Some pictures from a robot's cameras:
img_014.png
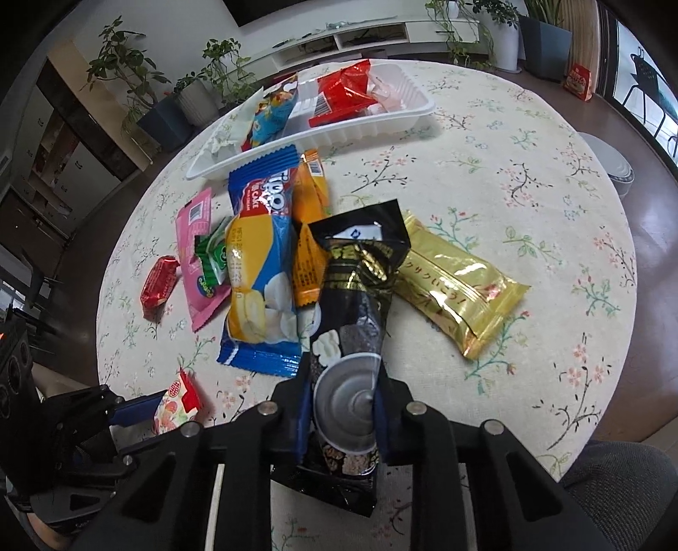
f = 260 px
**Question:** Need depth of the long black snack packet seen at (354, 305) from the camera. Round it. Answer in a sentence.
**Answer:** Measured from the camera, the long black snack packet seen at (354, 305) is 10 centimeters away.

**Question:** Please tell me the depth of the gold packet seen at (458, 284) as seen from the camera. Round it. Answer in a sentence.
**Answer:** From where the picture was taken, the gold packet seen at (458, 284) is about 12 centimeters away.

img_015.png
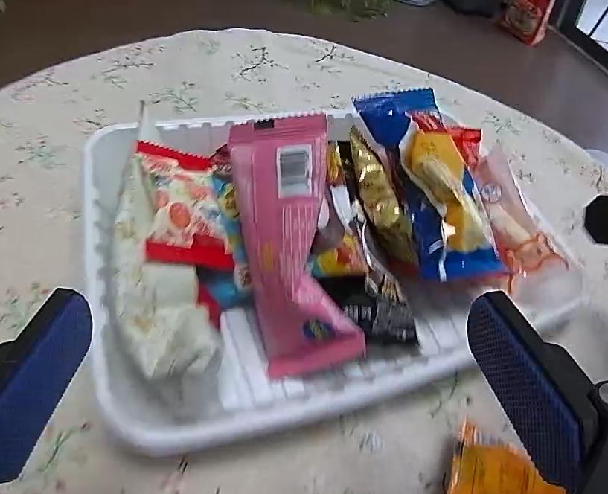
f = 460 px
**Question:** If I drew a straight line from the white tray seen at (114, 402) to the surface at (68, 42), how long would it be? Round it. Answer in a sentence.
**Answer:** Measured in 3D, the distance from the white tray seen at (114, 402) to the surface at (68, 42) is 146 centimeters.

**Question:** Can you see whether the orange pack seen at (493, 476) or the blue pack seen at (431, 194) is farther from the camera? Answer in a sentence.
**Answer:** Of the orange pack seen at (493, 476) and the blue pack seen at (431, 194), the more distant from the viewpoint is the blue pack.

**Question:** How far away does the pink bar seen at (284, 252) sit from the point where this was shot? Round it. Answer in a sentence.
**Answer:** The depth of the pink bar seen at (284, 252) is 18 centimeters.

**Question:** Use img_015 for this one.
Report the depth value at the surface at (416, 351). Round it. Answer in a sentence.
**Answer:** The picture puts the surface at (416, 351) at a depth of 22 centimeters.

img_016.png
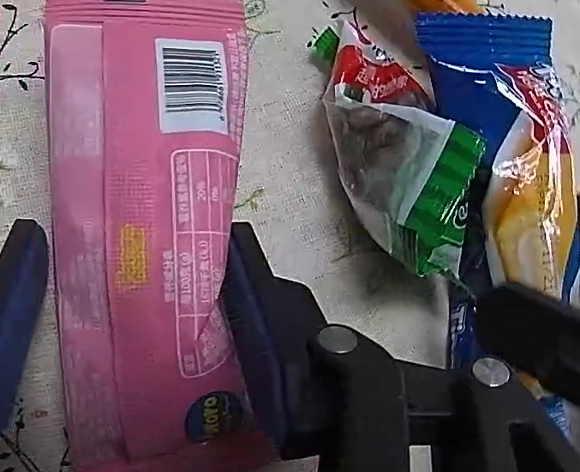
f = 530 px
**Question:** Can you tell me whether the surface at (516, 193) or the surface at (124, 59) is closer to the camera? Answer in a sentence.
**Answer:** Weighing the surface at (516, 193) against the surface at (124, 59) for camera distance, the nearer is the surface at (124, 59).

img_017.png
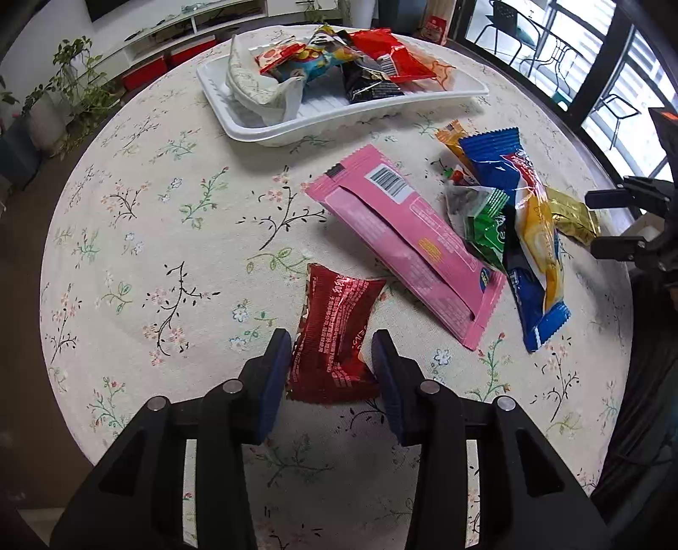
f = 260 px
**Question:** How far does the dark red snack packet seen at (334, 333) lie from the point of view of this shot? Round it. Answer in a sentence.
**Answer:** The range from the camera to the dark red snack packet seen at (334, 333) is 11 centimeters.

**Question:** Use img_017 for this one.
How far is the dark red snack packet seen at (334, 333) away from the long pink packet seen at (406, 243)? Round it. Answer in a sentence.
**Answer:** From the dark red snack packet seen at (334, 333) to the long pink packet seen at (406, 243) it is 5 centimeters.

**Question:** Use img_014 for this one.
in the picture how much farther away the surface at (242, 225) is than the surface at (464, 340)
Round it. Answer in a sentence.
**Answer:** Taking the surface at (464, 340) as the reference, the surface at (242, 225) is farther away by 3 centimeters.

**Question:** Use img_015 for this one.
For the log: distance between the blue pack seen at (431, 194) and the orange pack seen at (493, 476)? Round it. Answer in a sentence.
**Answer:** Measured in 3D, the distance from the blue pack seen at (431, 194) to the orange pack seen at (493, 476) is 14 centimeters.

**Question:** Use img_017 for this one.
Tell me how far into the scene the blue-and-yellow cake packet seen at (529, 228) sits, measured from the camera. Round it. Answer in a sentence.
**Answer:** The blue-and-yellow cake packet seen at (529, 228) appears at a camera distance of 12 centimeters.

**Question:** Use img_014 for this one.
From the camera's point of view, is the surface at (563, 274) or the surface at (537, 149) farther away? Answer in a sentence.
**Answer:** When the surface at (537, 149) and the surface at (563, 274) are compared by camera distance, the farther is the surface at (537, 149).

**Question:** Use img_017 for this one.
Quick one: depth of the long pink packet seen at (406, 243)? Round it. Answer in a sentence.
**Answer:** Relative to the camera, the long pink packet seen at (406, 243) sits at a depth of 12 centimeters.

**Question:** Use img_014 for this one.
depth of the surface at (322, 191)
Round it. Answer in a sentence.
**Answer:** From the lens, the surface at (322, 191) is about 17 centimeters away.

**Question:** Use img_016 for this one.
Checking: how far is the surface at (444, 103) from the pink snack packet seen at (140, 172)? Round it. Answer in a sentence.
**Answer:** The Euclidean distance from the surface at (444, 103) to the pink snack packet seen at (140, 172) measures 9 centimeters.

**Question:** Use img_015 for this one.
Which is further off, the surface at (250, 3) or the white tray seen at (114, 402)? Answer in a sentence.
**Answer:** Of the surface at (250, 3) and the white tray seen at (114, 402), the one farther from the camera is the surface at (250, 3).

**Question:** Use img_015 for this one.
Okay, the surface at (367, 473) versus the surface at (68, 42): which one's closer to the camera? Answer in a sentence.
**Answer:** In the depth comparison of the surface at (367, 473) and the surface at (68, 42), the closer one is the surface at (367, 473).

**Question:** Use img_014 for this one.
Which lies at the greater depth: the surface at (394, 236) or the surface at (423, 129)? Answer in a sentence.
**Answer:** Between the surface at (394, 236) and the surface at (423, 129), the greater distance from the camera belongs to the surface at (423, 129).

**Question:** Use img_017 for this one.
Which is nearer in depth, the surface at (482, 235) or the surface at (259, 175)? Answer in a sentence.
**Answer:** Comparing the surface at (482, 235) and the surface at (259, 175), the smaller distance from the camera belongs to the surface at (482, 235).

